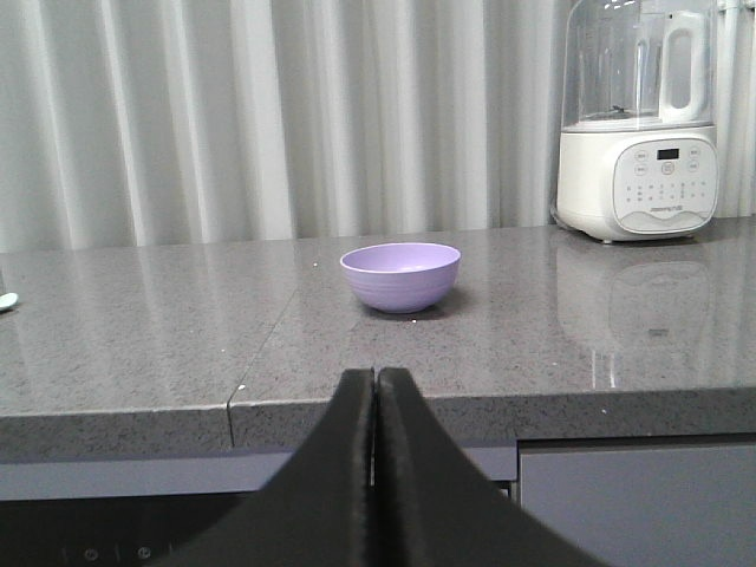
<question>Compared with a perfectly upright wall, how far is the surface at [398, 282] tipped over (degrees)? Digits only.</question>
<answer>15</answer>
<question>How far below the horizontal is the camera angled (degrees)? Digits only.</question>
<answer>17</answer>
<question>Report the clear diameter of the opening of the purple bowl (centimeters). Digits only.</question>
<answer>12.6</answer>
